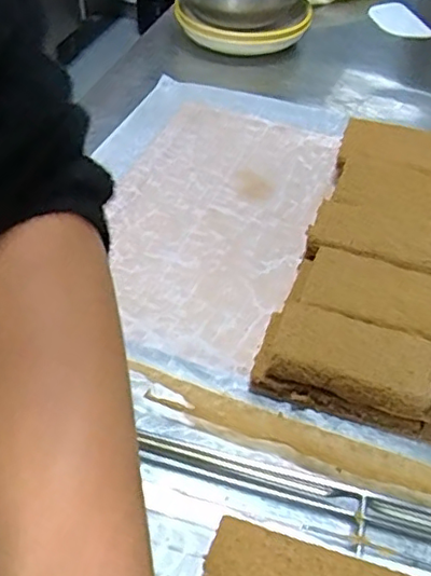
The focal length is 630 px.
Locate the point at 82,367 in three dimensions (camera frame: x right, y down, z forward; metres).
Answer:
(-0.054, 0.032, 0.266)

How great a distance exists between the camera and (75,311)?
0.274 m

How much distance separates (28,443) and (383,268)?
0.320m

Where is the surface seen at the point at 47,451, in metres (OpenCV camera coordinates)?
(-0.062, 0.060, 0.245)

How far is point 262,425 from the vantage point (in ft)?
1.393

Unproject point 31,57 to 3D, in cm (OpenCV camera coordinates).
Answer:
(-7.8, -9.7, 26.2)

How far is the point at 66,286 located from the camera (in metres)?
0.275

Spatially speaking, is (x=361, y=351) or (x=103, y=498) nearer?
(x=103, y=498)

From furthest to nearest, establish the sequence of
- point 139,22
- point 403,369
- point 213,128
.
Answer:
point 139,22 > point 213,128 > point 403,369

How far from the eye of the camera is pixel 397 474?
408mm

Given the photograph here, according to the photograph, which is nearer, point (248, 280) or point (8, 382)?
point (8, 382)

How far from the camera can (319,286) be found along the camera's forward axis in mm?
471

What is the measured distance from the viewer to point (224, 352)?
462 mm

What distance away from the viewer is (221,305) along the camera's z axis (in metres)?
0.494

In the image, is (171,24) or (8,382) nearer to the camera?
(8,382)

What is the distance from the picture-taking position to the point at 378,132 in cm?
60.3

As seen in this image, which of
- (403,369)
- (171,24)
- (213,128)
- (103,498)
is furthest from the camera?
(171,24)

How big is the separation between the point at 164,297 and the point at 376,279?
0.534ft

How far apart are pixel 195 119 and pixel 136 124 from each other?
0.062 meters

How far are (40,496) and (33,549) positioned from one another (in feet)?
0.055

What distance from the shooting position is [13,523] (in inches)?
9.28
